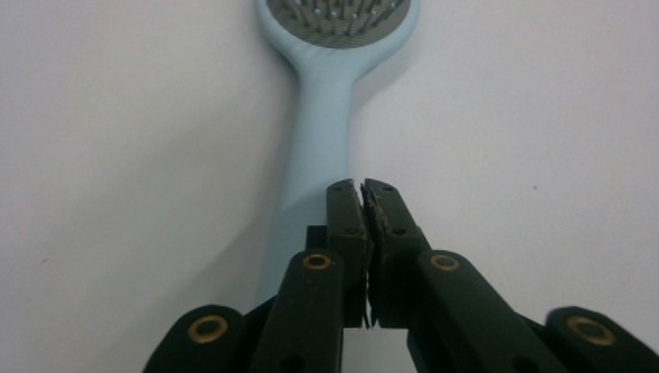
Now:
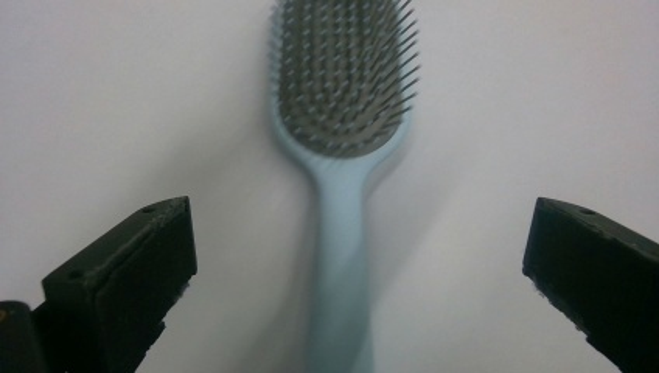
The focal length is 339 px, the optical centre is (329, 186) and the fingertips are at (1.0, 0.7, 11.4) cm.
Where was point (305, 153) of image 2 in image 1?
[289, 37]
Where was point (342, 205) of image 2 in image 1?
[327, 96]
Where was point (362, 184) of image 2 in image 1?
[354, 82]
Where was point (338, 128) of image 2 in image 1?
[331, 12]
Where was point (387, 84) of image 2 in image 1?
out of view
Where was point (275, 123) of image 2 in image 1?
[260, 3]
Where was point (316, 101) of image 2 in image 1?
out of view
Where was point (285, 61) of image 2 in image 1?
out of view
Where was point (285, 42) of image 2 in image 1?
out of view
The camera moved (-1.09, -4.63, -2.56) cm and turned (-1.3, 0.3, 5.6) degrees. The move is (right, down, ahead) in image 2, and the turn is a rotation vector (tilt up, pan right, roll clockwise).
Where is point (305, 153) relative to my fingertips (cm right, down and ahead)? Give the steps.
In image 1: (289, 37)
Lens distortion: small
Without the rotation = (289, 37) rotated by (1.3, -0.3, -5.6) degrees = (272, 32)
Disparity in y = 32 - 153 = -121 px
Pixels from centre = 32 - 186 = -154 px
Depth = (focal length * move down - pixels from centre * move ahead) / disparity = (339 * (-4.63) - (-154) * (-2.56)) / (-121) = (-1569.57 - 394.24) / (-121) = -1963.81 / (-121) = 16.2 cm
Right of the camera = (x - centre x) * depth / focal length = (305 - 329) * 16.2 / 339 = -1.1 cm
Down from the camera = (y - centre y) * depth / focal length = (153 - 186) * 16.2 / 339 = -1.6 cm
Offset = (right, down, depth) - fingertips = (-1.1, -1.6, 16.2) - (1.0, 0.7, 11.4) = (-2.1, -2.3, 4.8) cm
Between the fingers? no
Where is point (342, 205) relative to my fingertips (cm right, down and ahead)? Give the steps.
In image 1: (327, 96)
Lens distortion: small
Without the rotation = (327, 96) rotated by (1.3, -0.3, -5.6) degrees = (316, 88)
Disparity in y = 88 - 205 = -117 px
Pixels from centre = 88 - 186 = -98 px
Depth = (focal length * move down - pixels from centre * move ahead) / disparity = (339 * (-4.63) - (-98) * (-2.56)) / (-117) = (-1569.57 - 250.88) / (-117) = -1820.45 / (-117) = 15.6 cm
Right of the camera = (x - centre x) * depth / focal length = (342 - 329) * 15.6 / 339 = 0.6 cm
Down from the camera = (y - centre y) * depth / focal length = (205 - 186) * 15.6 / 339 = 0.9 cm
Offset = (right, down, depth) - fingertips = (0.6, 0.9, 15.6) - (1.0, 0.7, 11.4) = (-0.4, 0.2, 4.2) cm
Between the fingers? no
